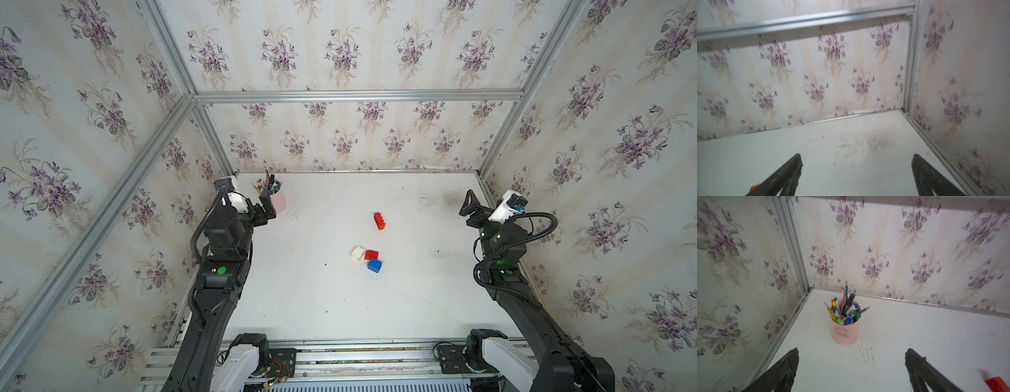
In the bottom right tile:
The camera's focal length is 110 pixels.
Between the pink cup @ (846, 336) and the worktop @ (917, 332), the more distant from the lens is the worktop.
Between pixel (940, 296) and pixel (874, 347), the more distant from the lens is pixel (940, 296).
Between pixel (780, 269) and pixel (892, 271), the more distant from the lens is pixel (892, 271).
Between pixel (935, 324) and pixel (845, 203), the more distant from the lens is pixel (935, 324).
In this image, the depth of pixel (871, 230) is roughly 0.400 metres.
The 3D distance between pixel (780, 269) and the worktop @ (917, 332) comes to 0.565 metres.
